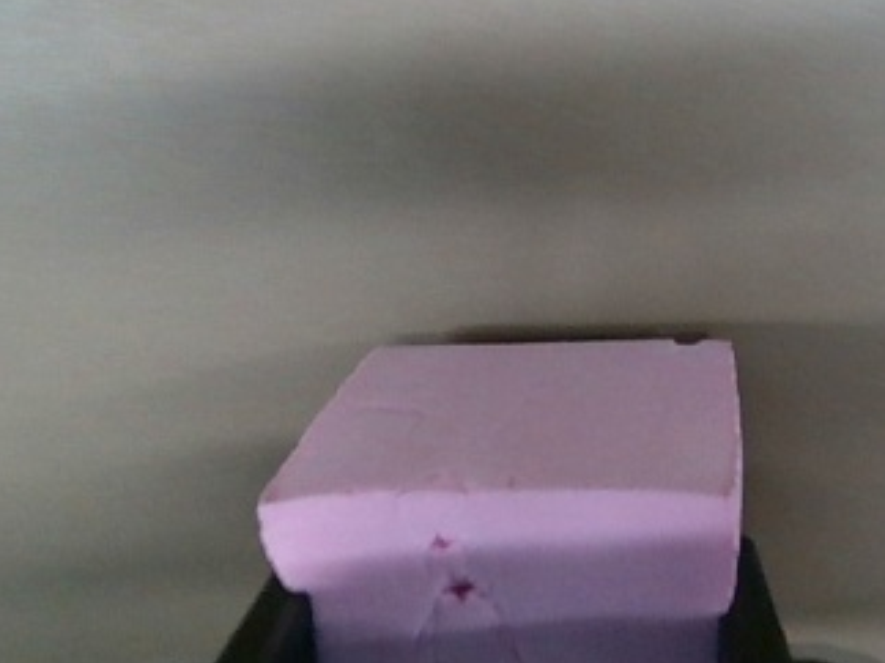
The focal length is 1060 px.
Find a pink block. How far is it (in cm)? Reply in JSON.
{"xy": [505, 521], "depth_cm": 13.0}
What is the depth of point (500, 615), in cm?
13.3
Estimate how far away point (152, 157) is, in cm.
20.1
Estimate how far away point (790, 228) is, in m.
0.187
